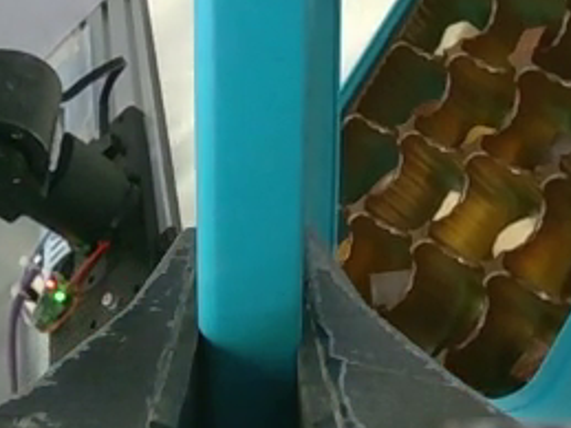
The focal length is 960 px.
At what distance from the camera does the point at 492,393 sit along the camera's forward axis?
0.358 meters

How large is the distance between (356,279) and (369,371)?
32.3cm

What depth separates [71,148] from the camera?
23.99 inches

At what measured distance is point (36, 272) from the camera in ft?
2.232

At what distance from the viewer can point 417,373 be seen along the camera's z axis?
0.090 metres

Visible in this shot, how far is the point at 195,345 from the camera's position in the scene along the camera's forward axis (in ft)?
0.325

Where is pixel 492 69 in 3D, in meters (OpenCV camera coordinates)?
(0.091, -0.064, 0.419)

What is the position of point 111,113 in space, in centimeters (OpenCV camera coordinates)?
(-13.7, -8.0, 74.3)

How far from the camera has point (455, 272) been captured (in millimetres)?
383

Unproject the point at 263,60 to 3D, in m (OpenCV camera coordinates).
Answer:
(-0.002, -0.014, 0.087)

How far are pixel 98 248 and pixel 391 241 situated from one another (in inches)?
10.93

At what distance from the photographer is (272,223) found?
0.305 ft

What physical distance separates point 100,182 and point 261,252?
538mm

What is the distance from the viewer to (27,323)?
0.666 metres

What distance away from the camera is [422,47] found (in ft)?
1.535
